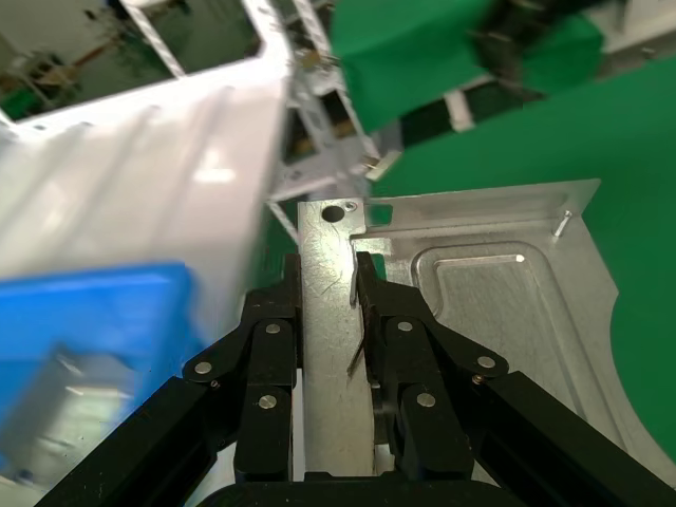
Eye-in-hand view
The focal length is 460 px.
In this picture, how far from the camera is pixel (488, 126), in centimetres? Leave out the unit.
79.8

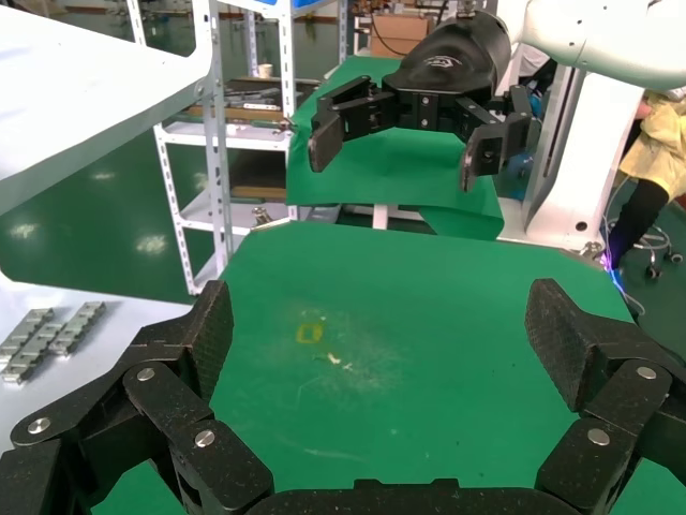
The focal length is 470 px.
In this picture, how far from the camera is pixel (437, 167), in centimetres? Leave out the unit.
144.7

